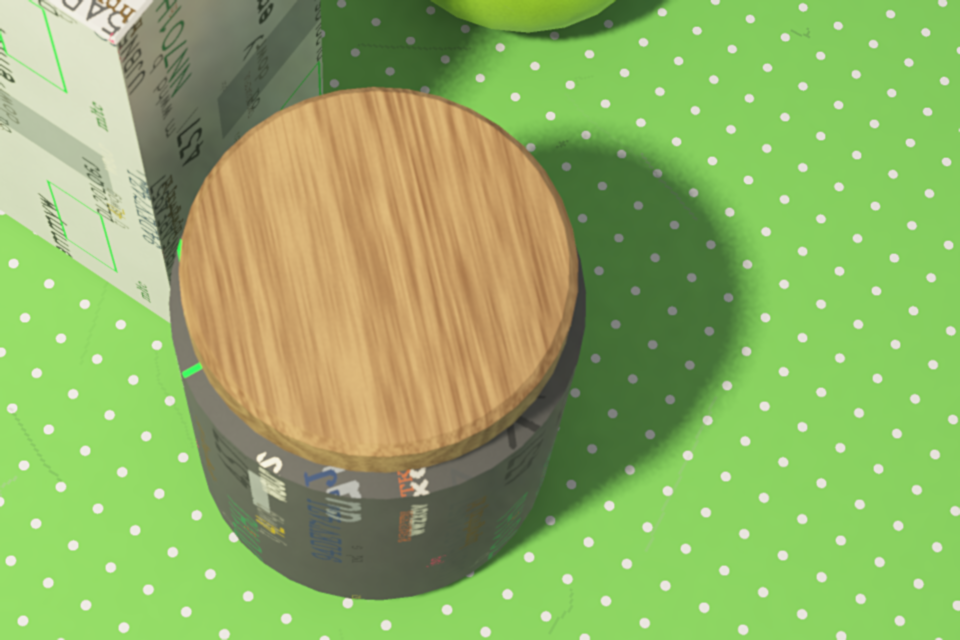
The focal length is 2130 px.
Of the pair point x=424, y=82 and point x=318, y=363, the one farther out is point x=424, y=82.
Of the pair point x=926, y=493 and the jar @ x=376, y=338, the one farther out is point x=926, y=493.
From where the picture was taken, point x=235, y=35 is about 18.0 inches away.
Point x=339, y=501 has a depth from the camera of 17.3 inches.
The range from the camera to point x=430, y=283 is 17.0 inches.
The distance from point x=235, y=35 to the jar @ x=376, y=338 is 3.1 inches.
